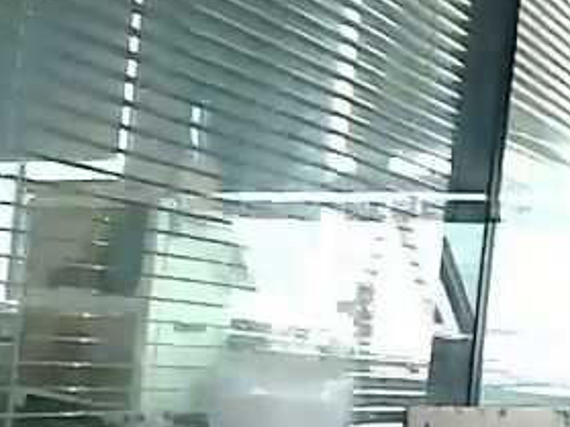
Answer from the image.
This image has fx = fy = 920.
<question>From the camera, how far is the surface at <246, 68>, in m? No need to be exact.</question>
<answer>about 0.90 meters</answer>
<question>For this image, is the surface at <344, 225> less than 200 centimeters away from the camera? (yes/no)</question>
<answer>yes</answer>
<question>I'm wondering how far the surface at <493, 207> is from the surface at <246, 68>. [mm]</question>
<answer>about 496 millimeters</answer>
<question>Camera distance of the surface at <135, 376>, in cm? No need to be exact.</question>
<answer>about 80 centimeters</answer>
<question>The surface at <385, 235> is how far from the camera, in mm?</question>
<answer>about 1077 millimeters</answer>
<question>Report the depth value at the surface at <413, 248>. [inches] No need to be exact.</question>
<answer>about 44 inches</answer>
